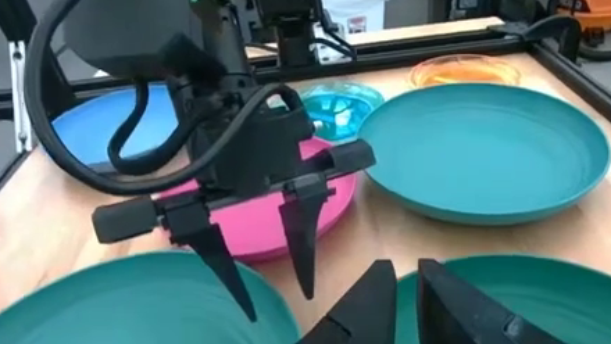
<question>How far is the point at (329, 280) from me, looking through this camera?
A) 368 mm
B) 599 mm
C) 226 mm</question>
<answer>A</answer>
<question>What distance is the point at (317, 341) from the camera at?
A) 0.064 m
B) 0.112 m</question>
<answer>A</answer>
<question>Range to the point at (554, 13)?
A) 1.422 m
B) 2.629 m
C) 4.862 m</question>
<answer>B</answer>
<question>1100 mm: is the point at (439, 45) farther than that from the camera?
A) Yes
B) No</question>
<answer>B</answer>
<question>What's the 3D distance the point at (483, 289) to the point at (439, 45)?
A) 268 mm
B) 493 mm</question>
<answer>B</answer>
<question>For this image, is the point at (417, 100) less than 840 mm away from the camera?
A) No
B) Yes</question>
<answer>B</answer>
